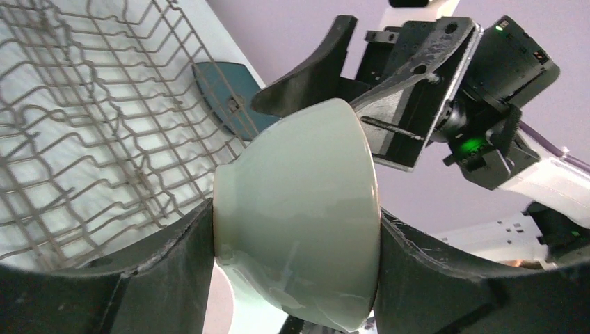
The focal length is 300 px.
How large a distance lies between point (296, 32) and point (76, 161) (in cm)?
60.4

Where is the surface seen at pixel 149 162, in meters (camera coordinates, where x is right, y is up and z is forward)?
(-0.201, 0.008, 0.405)

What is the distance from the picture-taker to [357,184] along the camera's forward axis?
104mm

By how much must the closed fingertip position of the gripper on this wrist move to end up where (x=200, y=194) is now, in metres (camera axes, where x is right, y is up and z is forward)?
(-0.140, -0.021, 0.289)

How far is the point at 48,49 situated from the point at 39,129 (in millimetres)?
121

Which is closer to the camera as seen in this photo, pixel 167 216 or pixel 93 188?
pixel 93 188

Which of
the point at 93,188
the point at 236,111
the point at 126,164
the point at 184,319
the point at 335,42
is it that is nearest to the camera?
the point at 184,319

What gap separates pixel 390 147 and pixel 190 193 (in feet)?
1.034

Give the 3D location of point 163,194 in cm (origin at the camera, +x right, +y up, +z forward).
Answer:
(-17.8, -3.5, 39.7)

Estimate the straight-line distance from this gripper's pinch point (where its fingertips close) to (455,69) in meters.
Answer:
0.137

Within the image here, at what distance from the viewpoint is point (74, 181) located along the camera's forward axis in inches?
12.87

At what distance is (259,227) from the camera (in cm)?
11.0

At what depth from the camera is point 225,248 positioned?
0.392 feet

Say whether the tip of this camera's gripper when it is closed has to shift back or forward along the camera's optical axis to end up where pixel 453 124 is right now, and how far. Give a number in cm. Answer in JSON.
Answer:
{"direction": "forward", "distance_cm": 12.6}

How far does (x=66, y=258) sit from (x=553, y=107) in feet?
2.760

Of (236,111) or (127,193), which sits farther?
(236,111)

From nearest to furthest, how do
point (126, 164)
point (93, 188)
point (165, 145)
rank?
point (93, 188) < point (126, 164) < point (165, 145)

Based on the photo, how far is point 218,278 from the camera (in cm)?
35.1

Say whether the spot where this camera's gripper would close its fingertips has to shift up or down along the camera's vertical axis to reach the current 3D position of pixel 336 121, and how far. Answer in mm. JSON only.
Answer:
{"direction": "up", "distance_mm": 36}

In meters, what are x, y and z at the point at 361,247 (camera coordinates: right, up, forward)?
(0.022, -0.027, 0.103)

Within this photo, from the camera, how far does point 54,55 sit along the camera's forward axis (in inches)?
14.87

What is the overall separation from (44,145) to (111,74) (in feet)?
0.505

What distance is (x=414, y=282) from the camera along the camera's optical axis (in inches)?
3.04

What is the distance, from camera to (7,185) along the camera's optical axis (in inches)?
11.12

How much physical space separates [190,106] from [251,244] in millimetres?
457

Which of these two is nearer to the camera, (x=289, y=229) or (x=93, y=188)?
(x=289, y=229)

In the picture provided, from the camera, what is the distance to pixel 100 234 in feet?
1.050
